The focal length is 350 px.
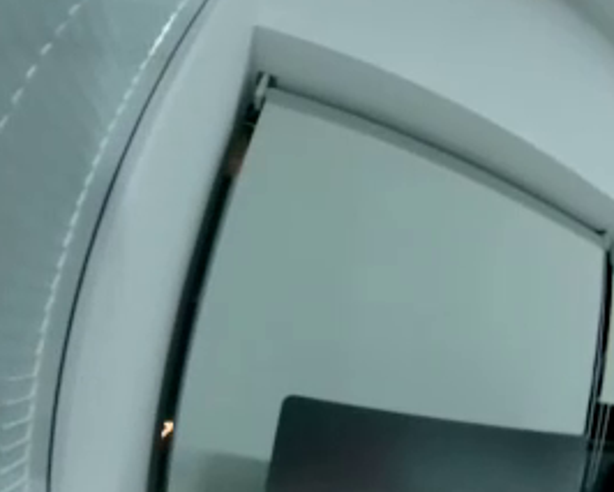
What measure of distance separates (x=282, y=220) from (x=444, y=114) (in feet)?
1.79

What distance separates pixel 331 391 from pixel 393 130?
0.77m

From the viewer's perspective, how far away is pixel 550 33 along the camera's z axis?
1.14 m

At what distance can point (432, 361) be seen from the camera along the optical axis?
85.4 cm

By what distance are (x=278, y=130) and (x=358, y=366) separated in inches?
25.62

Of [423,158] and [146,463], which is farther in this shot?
[423,158]

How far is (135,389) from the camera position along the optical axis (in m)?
0.57

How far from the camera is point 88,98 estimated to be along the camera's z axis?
1.109ft

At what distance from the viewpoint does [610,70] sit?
1.20 m

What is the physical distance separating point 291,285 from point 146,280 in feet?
1.19

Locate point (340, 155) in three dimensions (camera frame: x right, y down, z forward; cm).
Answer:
(8.8, -24.7, 96.5)

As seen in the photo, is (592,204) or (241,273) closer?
(241,273)

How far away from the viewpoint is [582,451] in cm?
63.8

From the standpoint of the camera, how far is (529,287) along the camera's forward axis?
3.231ft

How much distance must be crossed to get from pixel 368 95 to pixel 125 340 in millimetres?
860

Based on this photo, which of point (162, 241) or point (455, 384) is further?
point (455, 384)

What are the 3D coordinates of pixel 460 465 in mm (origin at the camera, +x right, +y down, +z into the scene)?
(318, 447, 579)

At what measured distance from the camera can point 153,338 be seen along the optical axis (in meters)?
0.66

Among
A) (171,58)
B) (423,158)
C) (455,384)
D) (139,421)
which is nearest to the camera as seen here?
(171,58)

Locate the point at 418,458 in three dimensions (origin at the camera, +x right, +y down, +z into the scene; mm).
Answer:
(217, 412, 571)

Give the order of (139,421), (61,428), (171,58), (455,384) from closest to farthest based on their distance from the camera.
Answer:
1. (61,428)
2. (171,58)
3. (139,421)
4. (455,384)

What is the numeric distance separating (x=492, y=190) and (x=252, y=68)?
803 mm

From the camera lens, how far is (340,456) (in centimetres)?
55.0
